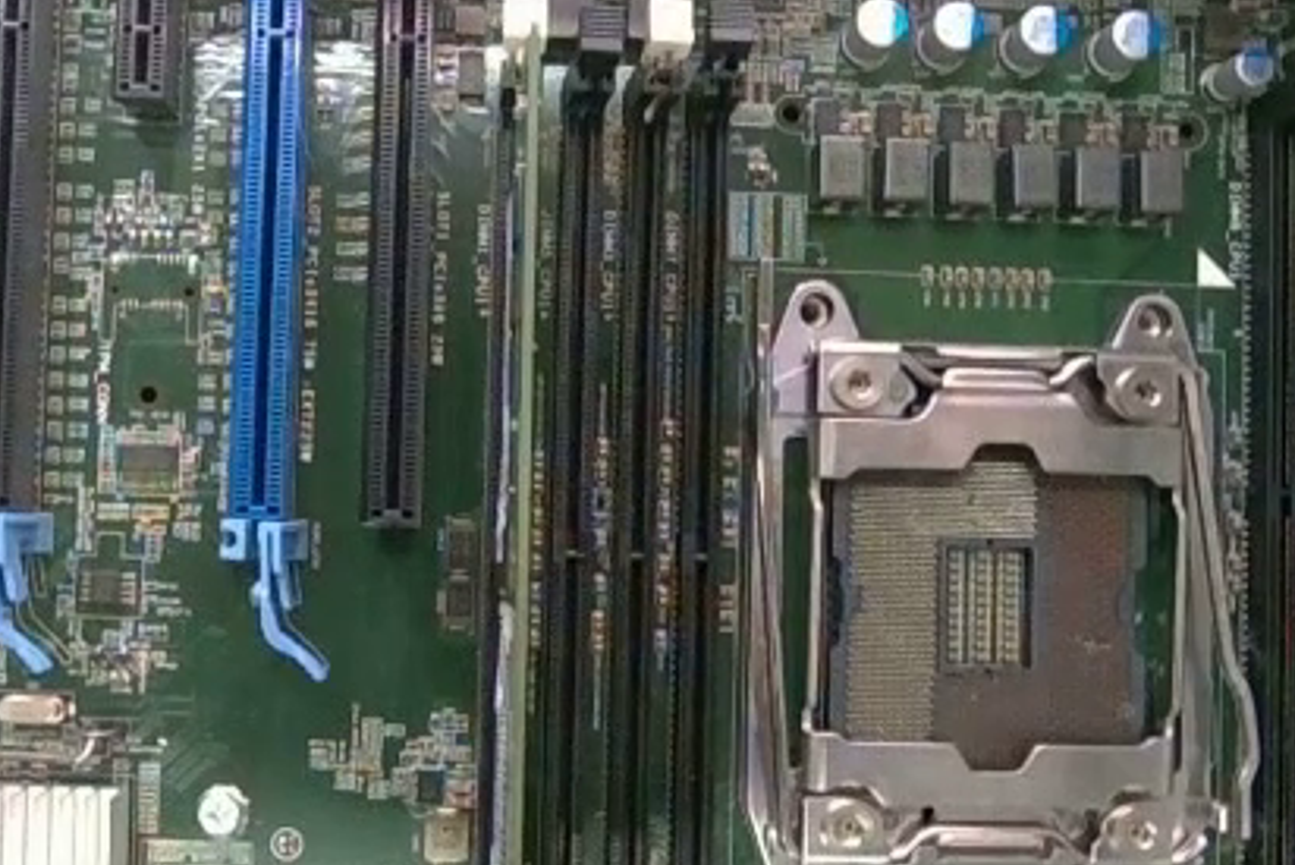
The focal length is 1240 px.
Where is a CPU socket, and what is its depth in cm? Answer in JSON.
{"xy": [994, 687], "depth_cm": 20.0}
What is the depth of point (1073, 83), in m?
0.207
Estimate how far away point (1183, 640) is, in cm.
20.2
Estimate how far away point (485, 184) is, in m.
0.204
